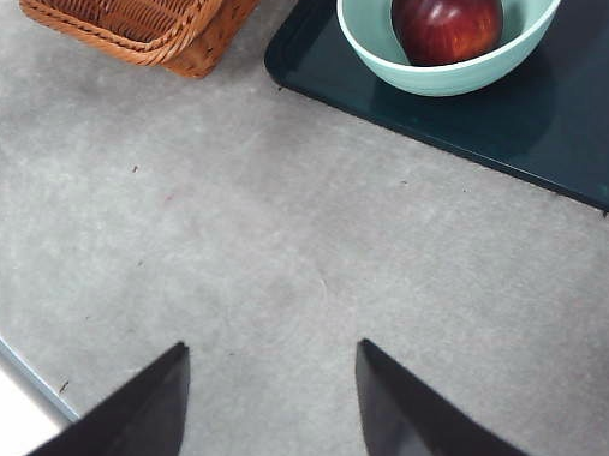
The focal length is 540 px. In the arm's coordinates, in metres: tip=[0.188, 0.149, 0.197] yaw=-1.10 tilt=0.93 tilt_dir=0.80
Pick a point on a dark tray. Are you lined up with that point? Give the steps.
Dark tray: at (550, 123)
Where the gripper would land if it went straight down: (408, 445)
Gap right in the picture: about 0.098 m
Gap up in the picture: about 0.161 m
Picture right, in the arm's axes = (cos(yaw), sin(yaw)) = (cos(-1.10), sin(-1.10)) = (0.454, -0.891)
Picture up, in the arm's axes = (-sin(yaw), cos(yaw)) = (0.891, 0.454)
Move = gap right * picture right + gap up * picture up = 0.098 * (0.454, -0.891) + 0.161 * (0.891, 0.454) = (0.188, -0.014) m
New position = tip + move = (0.188, 0.149) + (0.188, -0.014) = (0.376, 0.135) m
Distance to move = sqrt(0.188^2 + (-0.014)^2) = 0.189 m
Lined up (within 0.02 m)? 0.189 >= 0.02, so no
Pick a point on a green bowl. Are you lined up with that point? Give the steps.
Green bowl: at (442, 69)
Where the gripper would land if it went straight down: (408, 445)
Gap right in the picture: about 0.048 m
Gap up in the picture: about 0.169 m
Picture right, in the arm's axes = (cos(yaw), sin(yaw)) = (cos(-1.10), sin(-1.10)) = (0.454, -0.891)
Picture up, in the arm's axes = (-sin(yaw), cos(yaw)) = (0.891, 0.454)
Move = gap right * picture right + gap up * picture up = 0.048 * (0.454, -0.891) + 0.169 * (0.891, 0.454) = (0.172, 0.034) m
New position = tip + move = (0.188, 0.149) + (0.172, 0.034) = (0.360, 0.183) m
Distance to move = sqrt(0.172^2 + 0.034^2) = 0.175 m
Lined up (within 0.02 m)? 0.175 >= 0.02, so no
